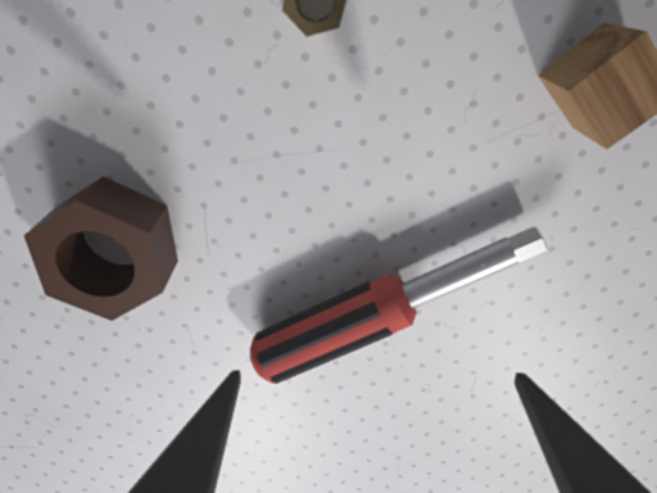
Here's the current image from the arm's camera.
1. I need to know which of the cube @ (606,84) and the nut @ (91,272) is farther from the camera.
nut
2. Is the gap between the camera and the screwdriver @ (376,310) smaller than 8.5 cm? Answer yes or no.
No.
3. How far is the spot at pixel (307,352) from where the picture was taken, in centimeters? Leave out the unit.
17.4
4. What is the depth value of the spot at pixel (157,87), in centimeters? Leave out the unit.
14.9
